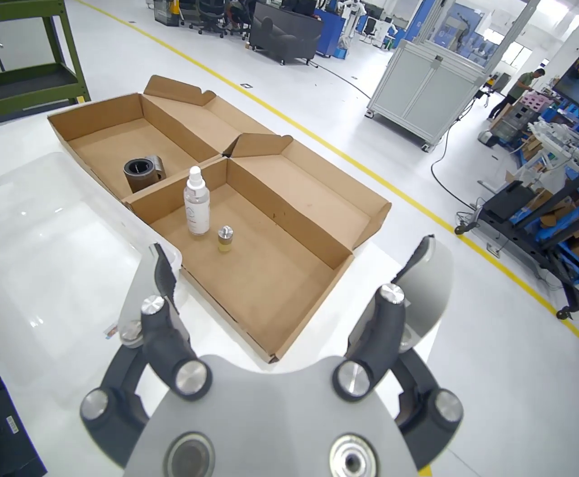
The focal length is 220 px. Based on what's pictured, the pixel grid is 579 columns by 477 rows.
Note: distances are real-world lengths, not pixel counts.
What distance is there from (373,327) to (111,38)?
3810 millimetres

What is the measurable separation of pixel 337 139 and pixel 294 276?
1.861 meters

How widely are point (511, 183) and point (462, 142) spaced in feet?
5.845

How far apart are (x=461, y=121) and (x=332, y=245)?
4.326m

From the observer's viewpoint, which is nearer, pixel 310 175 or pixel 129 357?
pixel 129 357

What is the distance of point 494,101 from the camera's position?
3966 mm

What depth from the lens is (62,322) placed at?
0.279 meters

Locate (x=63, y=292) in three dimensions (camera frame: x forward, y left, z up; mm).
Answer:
(300, 322, -93)

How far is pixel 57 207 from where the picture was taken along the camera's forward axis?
0.371 m

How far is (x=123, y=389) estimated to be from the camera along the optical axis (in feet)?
0.231

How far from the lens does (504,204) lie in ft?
4.423

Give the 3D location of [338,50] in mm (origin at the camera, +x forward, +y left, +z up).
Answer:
(3778, -1026, 3290)

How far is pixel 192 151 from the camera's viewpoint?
50.7cm

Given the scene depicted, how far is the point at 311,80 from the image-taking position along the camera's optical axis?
2777 millimetres

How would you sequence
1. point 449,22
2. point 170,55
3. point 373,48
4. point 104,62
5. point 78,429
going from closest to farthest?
point 78,429 → point 449,22 → point 104,62 → point 170,55 → point 373,48

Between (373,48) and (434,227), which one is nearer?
(434,227)

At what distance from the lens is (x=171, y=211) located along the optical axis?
41.8cm

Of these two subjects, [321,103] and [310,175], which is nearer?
[310,175]

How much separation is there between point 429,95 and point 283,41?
6.432ft

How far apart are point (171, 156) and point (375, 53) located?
662.3 centimetres

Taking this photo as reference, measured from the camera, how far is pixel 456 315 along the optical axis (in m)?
1.101

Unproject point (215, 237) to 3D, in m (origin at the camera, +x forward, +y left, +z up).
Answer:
(0.409, 0.126, -0.014)

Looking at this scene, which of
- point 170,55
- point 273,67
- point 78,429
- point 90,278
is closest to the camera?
point 78,429
